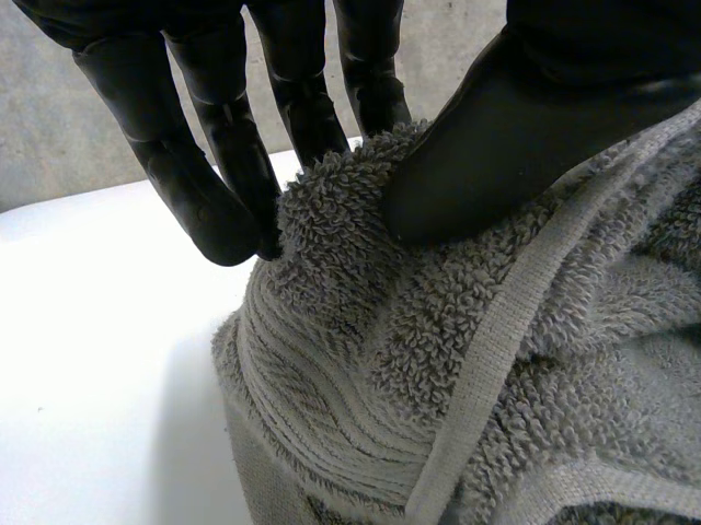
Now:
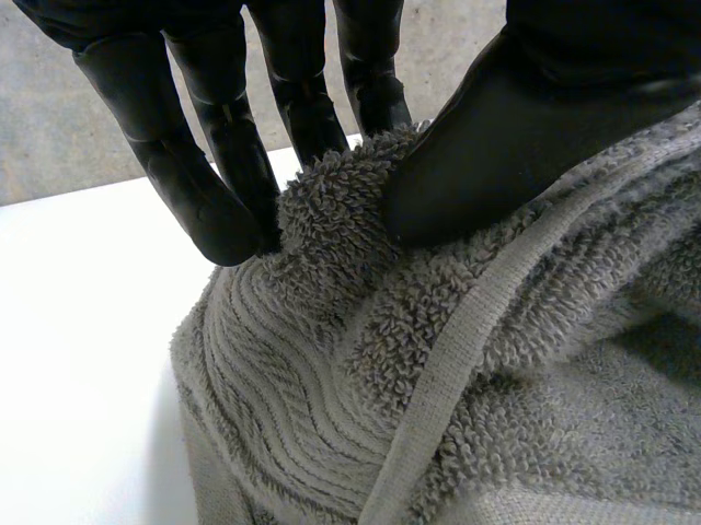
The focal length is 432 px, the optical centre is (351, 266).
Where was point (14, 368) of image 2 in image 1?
[61, 361]
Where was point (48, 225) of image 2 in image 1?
[85, 221]
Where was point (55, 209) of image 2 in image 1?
[90, 205]
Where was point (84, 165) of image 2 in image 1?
[118, 162]
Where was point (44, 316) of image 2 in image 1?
[86, 310]
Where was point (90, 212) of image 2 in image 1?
[124, 208]
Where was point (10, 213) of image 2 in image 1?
[47, 209]
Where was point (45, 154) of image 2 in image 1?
[81, 151]
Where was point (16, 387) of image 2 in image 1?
[65, 380]
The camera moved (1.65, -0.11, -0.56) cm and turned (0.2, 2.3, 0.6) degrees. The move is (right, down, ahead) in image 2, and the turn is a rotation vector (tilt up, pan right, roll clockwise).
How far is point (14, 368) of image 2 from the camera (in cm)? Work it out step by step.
Same point in image 1: (61, 361)
Lens distortion: small
Without the rotation = (61, 361) rotated by (-0.2, -2.3, -0.6) degrees = (36, 369)
Parallax in x = 36 - 14 = 22 px
Pixels from centre = 36 - 351 = -315 px
Depth = (focal length × move right - pixels from centre × move ahead) / parallax = (432 × 1.65 - (-315) × (-0.56)) / 22 = (712.8 - 176.4) / 22 = 536.4 / 22 = 24.4 cm
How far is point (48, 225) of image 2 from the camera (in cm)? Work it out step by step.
Same point in image 1: (85, 221)
Lens distortion: small
Without the rotation = (85, 221) rotated by (-0.2, -2.3, -0.6) degrees = (60, 224)
Parallax in x = 60 - 48 = 12 px
Pixels from centre = 60 - 351 = -291 px
Depth = (focal length × move right - pixels from centre × move ahead) / parallax = (432 × 1.65 - (-291) × (-0.56)) / 12 = (712.8 - 162.96) / 12 = 549.84 / 12 = 45.8 cm
